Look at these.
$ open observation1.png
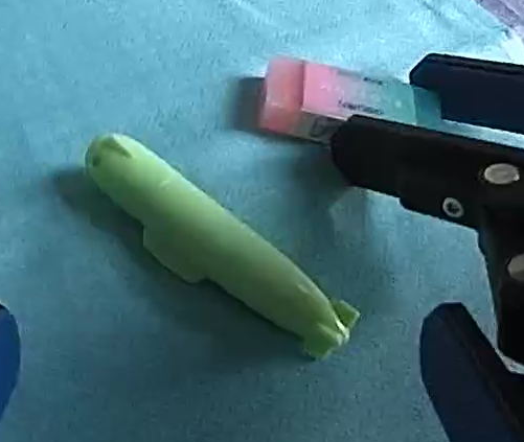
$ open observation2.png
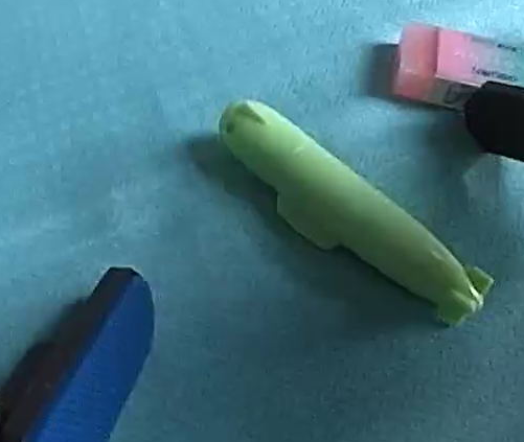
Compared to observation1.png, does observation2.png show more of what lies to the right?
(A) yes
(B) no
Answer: B
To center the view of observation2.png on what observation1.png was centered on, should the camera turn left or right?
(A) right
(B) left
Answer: A
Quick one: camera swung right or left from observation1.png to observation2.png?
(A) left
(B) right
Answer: A
